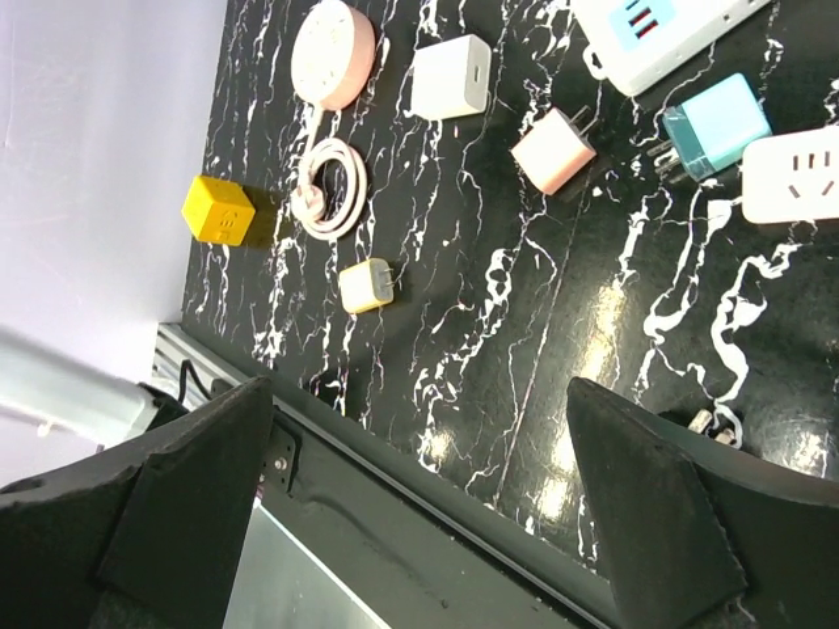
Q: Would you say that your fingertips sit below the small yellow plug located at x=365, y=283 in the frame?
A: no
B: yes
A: B: yes
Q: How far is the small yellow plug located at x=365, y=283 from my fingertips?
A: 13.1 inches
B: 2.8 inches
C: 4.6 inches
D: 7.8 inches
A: A: 13.1 inches
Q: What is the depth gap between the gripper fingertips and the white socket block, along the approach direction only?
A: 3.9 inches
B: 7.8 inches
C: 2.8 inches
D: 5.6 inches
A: D: 5.6 inches
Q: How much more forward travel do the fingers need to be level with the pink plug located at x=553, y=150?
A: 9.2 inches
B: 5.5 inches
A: A: 9.2 inches
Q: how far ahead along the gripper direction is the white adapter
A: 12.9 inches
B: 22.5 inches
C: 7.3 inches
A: A: 12.9 inches
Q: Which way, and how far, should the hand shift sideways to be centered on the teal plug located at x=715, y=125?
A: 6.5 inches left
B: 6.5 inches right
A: B: 6.5 inches right
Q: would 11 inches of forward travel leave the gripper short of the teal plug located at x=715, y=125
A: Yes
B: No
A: B: No
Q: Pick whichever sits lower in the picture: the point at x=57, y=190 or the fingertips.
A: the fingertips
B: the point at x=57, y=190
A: A: the fingertips
